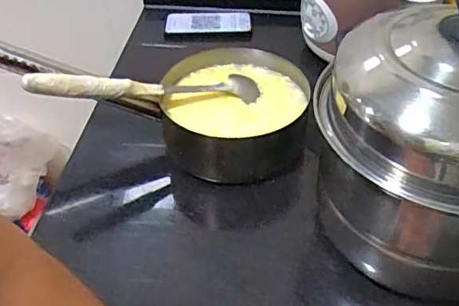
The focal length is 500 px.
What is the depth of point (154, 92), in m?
0.625
